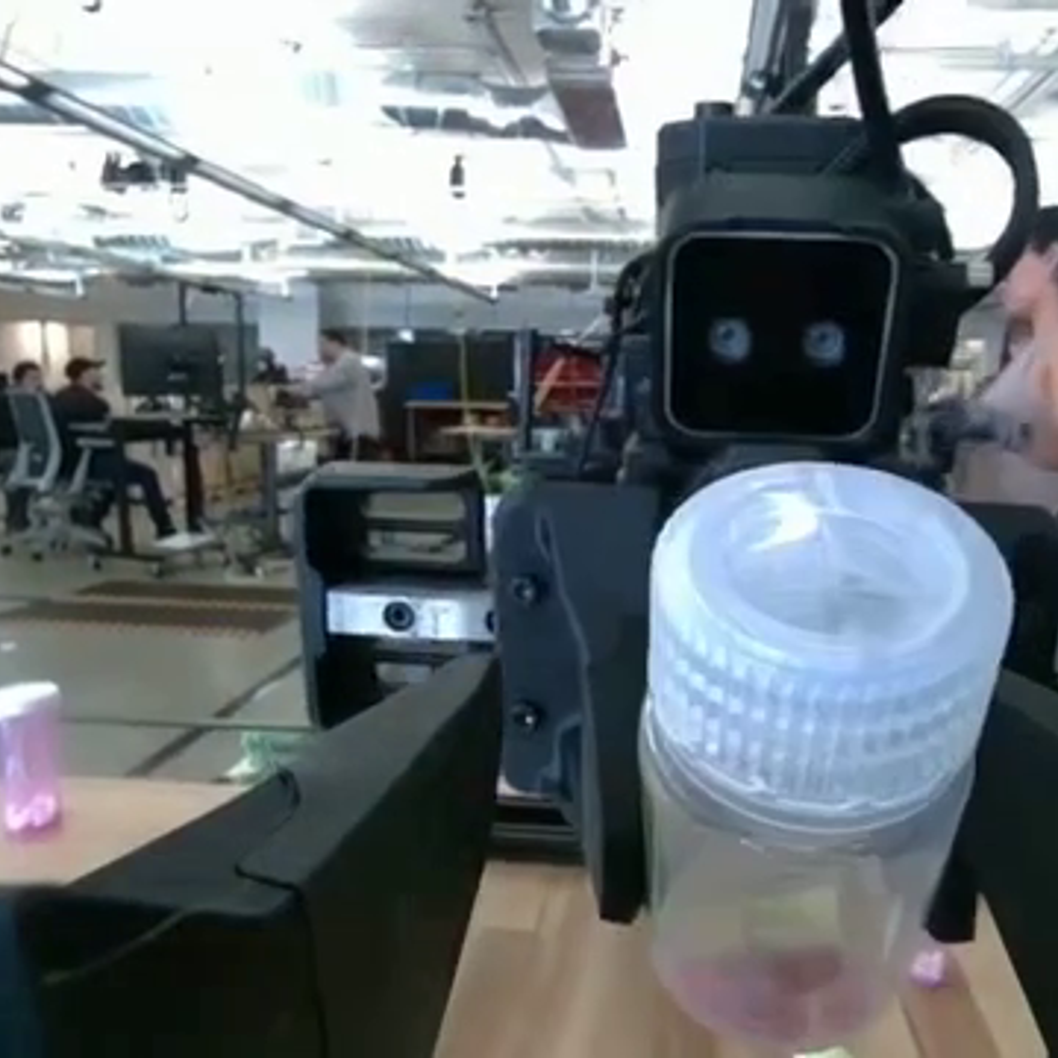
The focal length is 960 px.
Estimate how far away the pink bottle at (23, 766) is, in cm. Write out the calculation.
Real span: about 6.7 cm
Edge pixels: (23, 686), (23, 836)
Apparent span = 836 - 686 = 150 px
Depth = focal length * real span / apparent span = 960 * 6.7 / 150 = 42.9 cm
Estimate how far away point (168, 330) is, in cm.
530.3
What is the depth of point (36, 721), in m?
0.412
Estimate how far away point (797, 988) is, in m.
0.103
